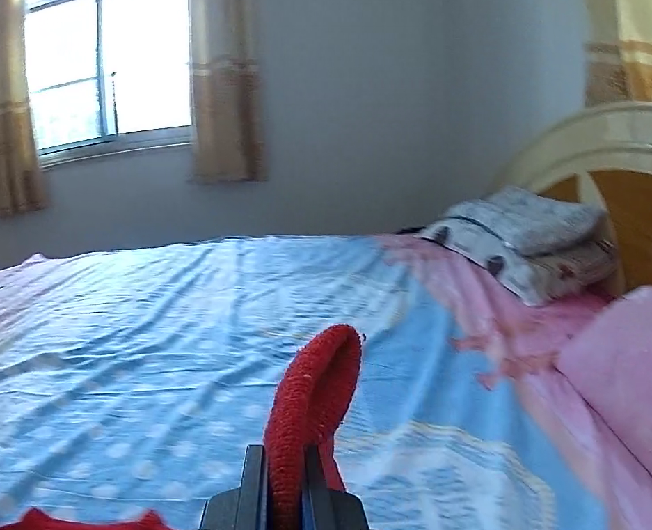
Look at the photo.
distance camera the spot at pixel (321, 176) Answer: 6.5 ft
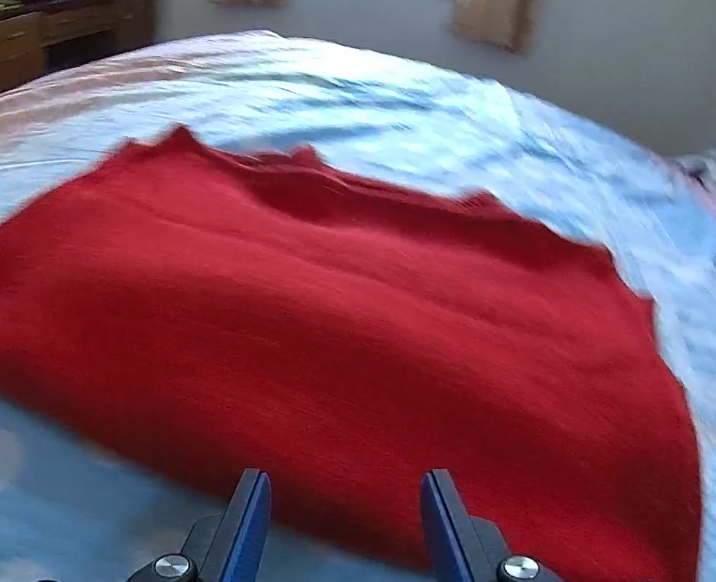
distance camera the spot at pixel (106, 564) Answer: 0.3 ft
